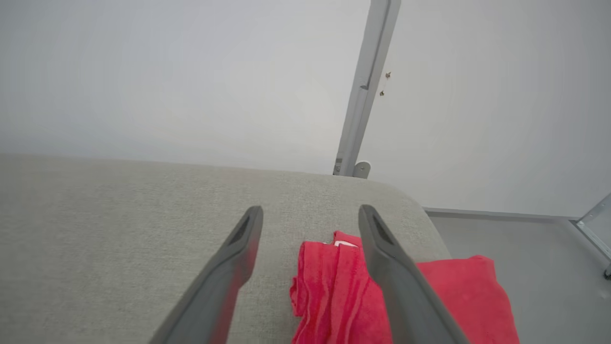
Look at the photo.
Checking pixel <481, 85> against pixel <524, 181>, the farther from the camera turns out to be pixel <524, 181>.
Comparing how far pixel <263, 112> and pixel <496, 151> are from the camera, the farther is pixel <496, 151>.
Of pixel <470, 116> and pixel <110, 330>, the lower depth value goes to pixel <110, 330>.
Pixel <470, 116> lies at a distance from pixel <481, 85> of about 80 millimeters.
